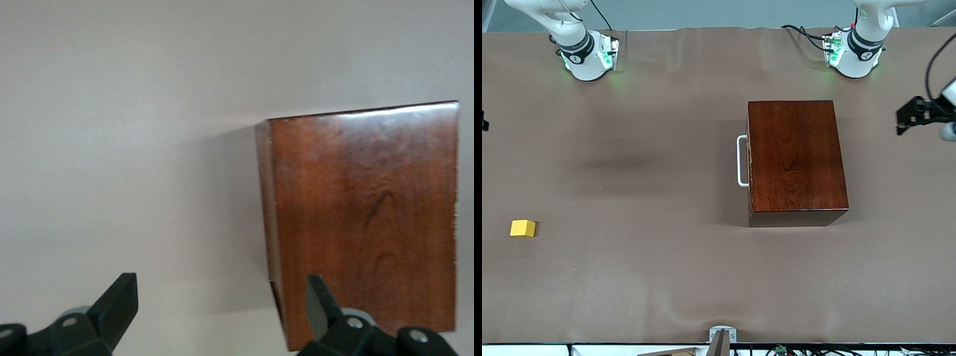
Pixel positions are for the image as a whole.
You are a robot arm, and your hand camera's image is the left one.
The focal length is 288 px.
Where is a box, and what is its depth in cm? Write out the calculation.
Location: (362, 214)
Endpoints: (355, 111), (377, 322)
Apparent span = sqrt((377 - 355)^2 + (322 - 111)^2) = 212 px
Actual span ≈ 31.2 cm
Depth = focal length * actual span / apparent span = 288 * 31.2 / 212 = 42.4 cm
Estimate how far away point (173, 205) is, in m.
0.609
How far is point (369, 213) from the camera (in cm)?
40.1
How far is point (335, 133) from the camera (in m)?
0.383
